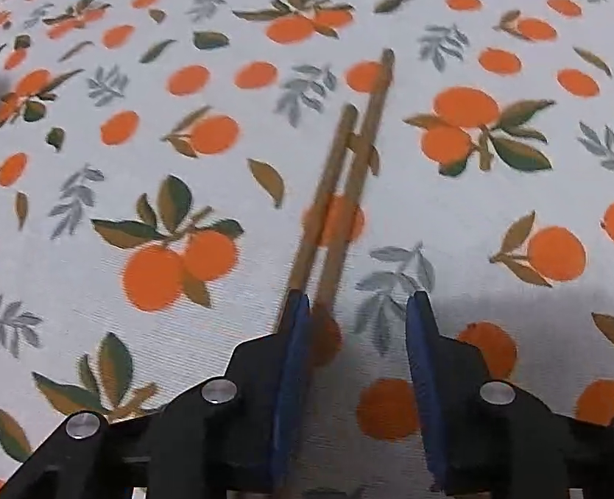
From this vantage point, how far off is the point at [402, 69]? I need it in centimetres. Roughly 18.7 cm
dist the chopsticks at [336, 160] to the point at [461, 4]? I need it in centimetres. Roughly 12.5 cm
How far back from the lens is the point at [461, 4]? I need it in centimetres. Roughly 20.7 cm
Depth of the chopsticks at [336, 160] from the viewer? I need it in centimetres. Roughly 17.0 cm
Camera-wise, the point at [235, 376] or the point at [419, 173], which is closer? The point at [235, 376]
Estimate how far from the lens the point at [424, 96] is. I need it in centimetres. Roughly 17.9 cm
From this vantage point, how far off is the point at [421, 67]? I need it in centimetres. Roughly 18.6 cm
